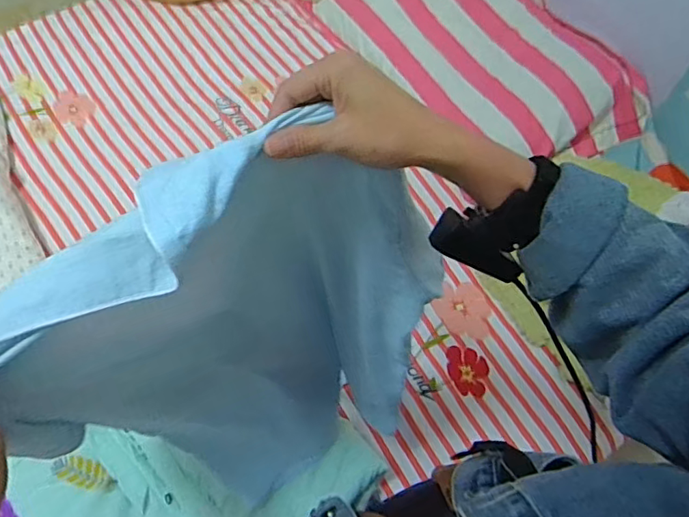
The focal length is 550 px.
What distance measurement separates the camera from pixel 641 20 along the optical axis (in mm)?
1125

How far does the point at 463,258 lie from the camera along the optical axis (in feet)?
1.331

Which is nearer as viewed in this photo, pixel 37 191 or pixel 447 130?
pixel 447 130

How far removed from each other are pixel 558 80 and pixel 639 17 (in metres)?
0.213

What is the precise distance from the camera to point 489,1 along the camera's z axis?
3.982 feet

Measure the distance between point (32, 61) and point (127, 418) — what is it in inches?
43.40

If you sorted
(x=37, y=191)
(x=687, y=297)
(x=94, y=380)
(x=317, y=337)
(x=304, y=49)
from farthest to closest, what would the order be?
1. (x=304, y=49)
2. (x=37, y=191)
3. (x=317, y=337)
4. (x=94, y=380)
5. (x=687, y=297)

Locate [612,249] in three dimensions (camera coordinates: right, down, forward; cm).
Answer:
(17.5, -0.6, 34.6)

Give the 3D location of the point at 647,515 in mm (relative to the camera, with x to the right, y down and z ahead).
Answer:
(142, 120, 245)

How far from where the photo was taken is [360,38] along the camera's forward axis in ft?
4.234

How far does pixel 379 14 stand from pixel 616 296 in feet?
3.665

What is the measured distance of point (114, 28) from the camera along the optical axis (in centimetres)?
137.5

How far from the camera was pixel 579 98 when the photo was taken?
1127 millimetres

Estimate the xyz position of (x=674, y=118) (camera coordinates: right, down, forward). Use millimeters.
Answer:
(627, -266, 1001)

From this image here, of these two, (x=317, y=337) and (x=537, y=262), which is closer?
(x=537, y=262)

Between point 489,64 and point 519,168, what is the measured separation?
0.912 m

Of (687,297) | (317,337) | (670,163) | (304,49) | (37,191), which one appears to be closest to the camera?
(687,297)

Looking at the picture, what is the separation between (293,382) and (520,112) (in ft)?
2.420

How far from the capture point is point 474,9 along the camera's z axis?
122.8 centimetres

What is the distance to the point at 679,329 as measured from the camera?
323 millimetres

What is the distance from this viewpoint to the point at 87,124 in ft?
4.160

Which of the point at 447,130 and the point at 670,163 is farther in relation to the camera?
the point at 670,163

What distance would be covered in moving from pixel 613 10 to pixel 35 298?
4.094 feet
